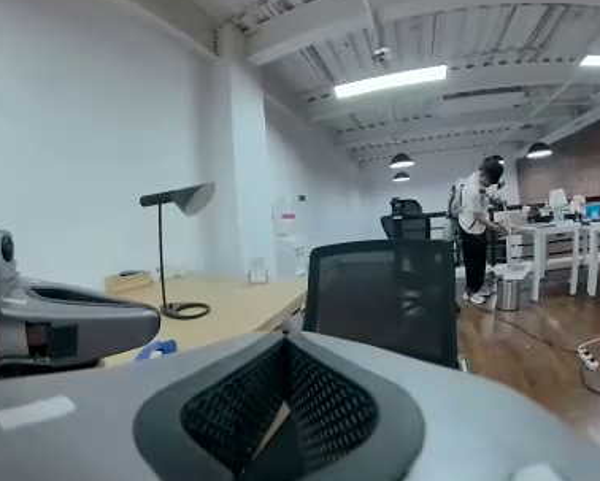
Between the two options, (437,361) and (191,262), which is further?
(191,262)

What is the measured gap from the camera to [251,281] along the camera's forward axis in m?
1.234

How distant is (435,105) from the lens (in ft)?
10.507

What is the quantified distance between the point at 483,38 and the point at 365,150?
3178mm

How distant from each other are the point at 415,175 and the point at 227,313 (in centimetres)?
488.3

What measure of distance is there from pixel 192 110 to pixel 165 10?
82.9cm

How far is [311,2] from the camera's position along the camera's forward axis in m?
1.468

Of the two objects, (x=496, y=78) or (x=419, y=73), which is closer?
(x=419, y=73)

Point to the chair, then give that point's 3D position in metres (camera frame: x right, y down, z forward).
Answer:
[391, 288], at (0.289, 0.155, 0.737)

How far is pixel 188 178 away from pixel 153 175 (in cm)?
30.1

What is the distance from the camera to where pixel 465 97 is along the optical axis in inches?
112.82

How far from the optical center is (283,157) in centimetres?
300.9

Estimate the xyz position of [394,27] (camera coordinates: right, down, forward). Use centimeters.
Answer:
(103.7, -222.3, 187.1)

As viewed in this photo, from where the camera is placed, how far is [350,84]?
2139 millimetres

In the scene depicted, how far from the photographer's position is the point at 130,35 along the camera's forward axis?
41.39 inches

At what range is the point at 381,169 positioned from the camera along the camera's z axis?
4.885 meters

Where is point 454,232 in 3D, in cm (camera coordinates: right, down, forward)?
(172.8, -5.6, 242.2)
